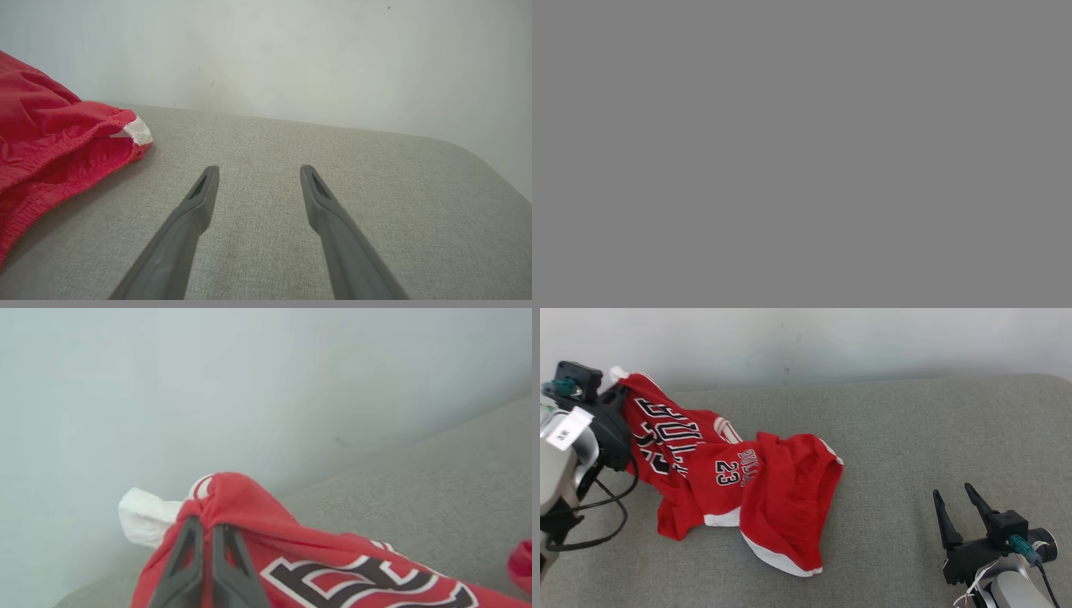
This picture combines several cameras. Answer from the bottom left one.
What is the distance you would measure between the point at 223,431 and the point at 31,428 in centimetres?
23.7

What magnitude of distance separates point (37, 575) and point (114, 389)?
0.369 meters

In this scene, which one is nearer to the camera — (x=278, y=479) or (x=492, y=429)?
(x=492, y=429)

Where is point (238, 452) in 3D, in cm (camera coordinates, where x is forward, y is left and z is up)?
(49.2, 4.1, 0.7)

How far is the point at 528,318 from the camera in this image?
519mm

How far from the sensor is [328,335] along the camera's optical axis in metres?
0.434

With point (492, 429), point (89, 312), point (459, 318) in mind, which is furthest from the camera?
point (459, 318)

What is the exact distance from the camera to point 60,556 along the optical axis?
1.643 ft

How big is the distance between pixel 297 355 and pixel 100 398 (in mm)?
238

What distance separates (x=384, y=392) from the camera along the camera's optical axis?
51.6cm

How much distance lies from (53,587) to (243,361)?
0.496 m

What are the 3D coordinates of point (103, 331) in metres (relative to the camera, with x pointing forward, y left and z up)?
(0.343, 0.167, 0.131)

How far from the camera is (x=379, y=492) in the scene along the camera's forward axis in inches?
14.01

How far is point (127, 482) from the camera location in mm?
458

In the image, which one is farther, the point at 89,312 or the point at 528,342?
the point at 528,342

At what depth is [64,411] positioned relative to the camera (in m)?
0.373

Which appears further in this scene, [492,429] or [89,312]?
[492,429]

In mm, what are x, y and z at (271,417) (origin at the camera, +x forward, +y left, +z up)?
(476, -4, 53)

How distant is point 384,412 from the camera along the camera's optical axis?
0.536m

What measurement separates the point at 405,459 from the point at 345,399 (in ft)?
0.473

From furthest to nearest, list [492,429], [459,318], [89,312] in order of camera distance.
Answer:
[459,318]
[492,429]
[89,312]

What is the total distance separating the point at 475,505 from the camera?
1.042 ft

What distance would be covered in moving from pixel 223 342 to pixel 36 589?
1.700 ft
